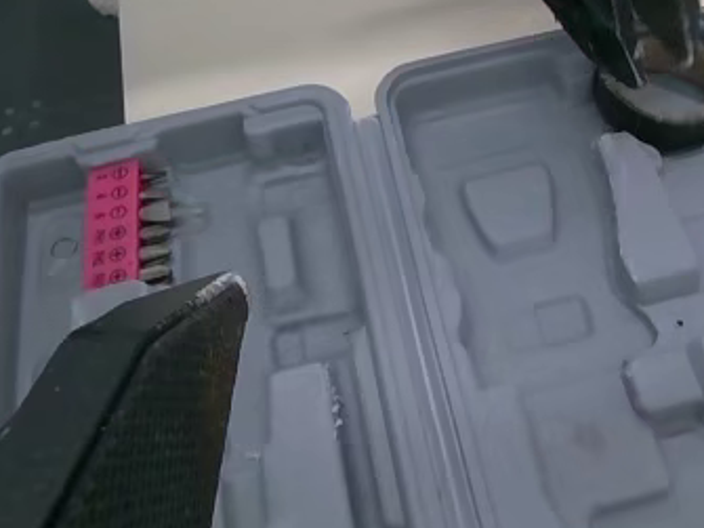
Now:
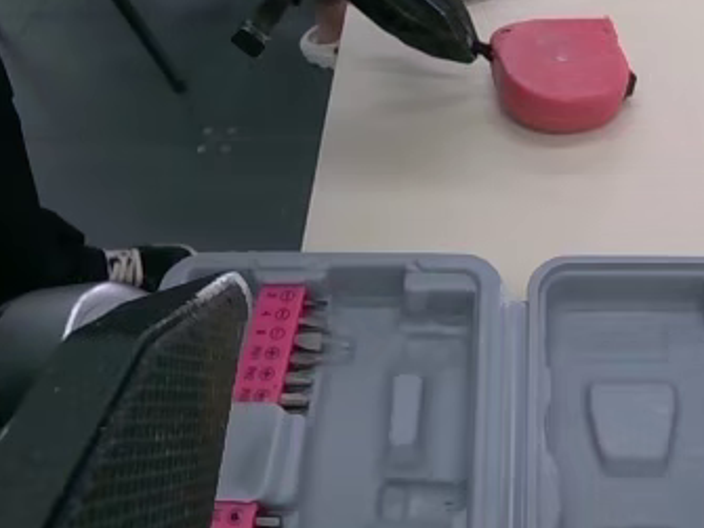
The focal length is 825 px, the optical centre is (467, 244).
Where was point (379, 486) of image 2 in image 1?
[270, 335]
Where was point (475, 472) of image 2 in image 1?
[366, 287]
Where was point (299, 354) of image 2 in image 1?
[149, 228]
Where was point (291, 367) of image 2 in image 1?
[143, 242]
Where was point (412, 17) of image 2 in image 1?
moved
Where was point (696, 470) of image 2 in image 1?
[584, 233]
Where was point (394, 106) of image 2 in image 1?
out of view
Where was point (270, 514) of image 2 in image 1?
hidden
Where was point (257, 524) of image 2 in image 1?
hidden
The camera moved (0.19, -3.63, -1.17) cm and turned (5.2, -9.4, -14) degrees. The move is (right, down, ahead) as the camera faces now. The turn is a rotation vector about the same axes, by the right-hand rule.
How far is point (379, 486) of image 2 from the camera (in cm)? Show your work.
Same point in image 1: (270, 335)
Lens distortion: small
With the camera's turn undone = (270, 335) rotated by (-5.2, 9.4, 14) degrees = (381, 374)
Parallax in y = 374 - 486 = -112 px
Pixels from centre = 374 - 244 = 130 px
Depth = (focal length × move down - pixels from centre × move ahead) / parallax = (825 × (-3.63) - 130 × (-1.17)) / (-112) = (-2994.75 - (-152.1)) / (-112) = -2842.65 / (-112) = 25.4 cm
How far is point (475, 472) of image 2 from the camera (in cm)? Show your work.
Same point in image 1: (366, 287)
Lens distortion: small
With the camera's turn undone = (366, 287) rotated by (-5.2, 9.4, 14) degrees = (484, 352)
Parallax in y = 352 - 472 = -120 px
Pixels from centre = 352 - 244 = 108 px
Depth = (focal length × move down - pixels from centre × move ahead) / parallax = (825 × (-3.63) - 108 × (-1.17)) / (-120) = (-2994.75 - (-126.36)) / (-120) = -2868.39 / (-120) = 23.9 cm
